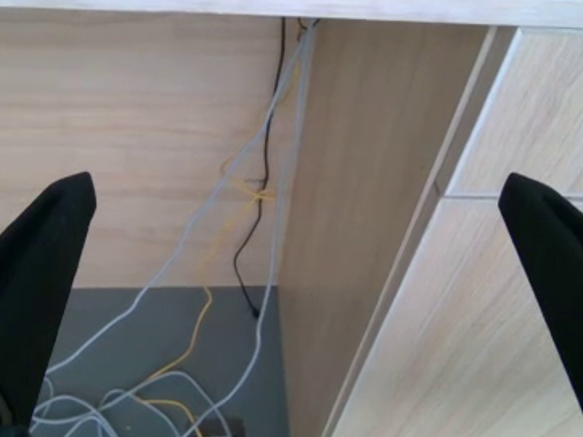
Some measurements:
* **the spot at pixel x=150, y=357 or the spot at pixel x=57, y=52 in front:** the spot at pixel x=57, y=52
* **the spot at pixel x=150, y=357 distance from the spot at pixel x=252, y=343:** 21.7 centimetres
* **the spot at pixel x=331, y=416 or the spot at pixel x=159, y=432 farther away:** the spot at pixel x=159, y=432
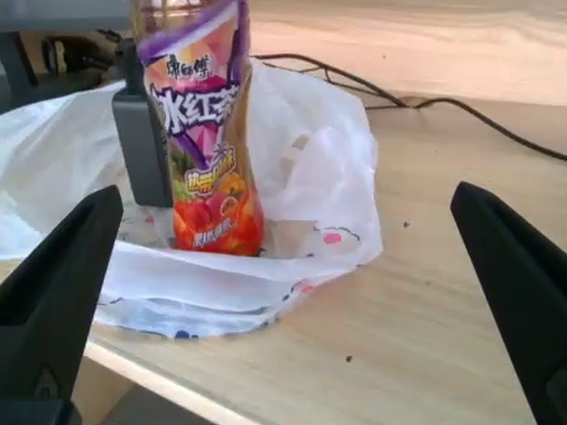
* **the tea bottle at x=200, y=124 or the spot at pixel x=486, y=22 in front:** the tea bottle at x=200, y=124
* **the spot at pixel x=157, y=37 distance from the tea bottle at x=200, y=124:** 5.2 centimetres
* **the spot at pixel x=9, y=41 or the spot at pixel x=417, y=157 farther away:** the spot at pixel x=9, y=41
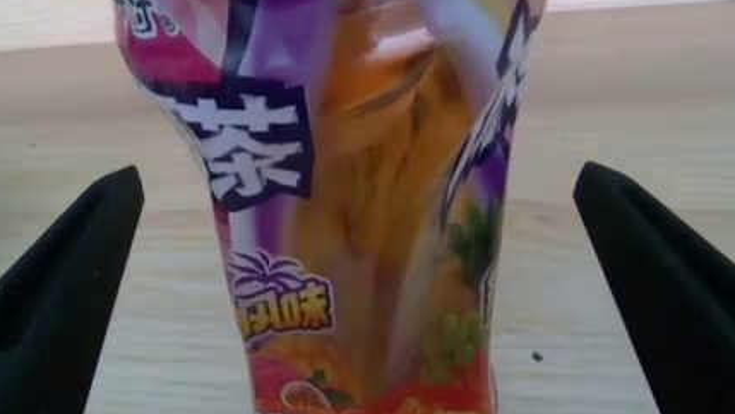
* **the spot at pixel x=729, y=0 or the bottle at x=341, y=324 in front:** the bottle at x=341, y=324
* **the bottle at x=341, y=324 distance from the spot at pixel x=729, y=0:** 41.8 centimetres
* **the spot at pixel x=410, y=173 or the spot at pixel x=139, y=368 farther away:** the spot at pixel x=139, y=368
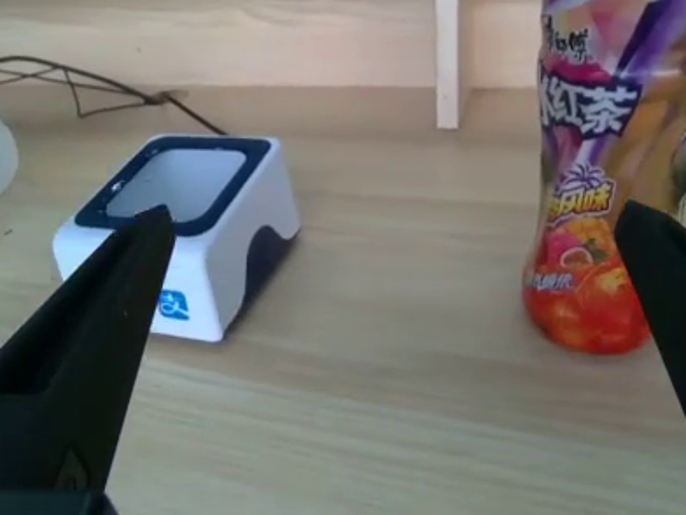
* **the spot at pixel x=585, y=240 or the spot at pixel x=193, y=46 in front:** the spot at pixel x=585, y=240
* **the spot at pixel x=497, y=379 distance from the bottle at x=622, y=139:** 12.2 centimetres
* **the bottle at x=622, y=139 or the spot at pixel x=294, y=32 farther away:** the spot at pixel x=294, y=32
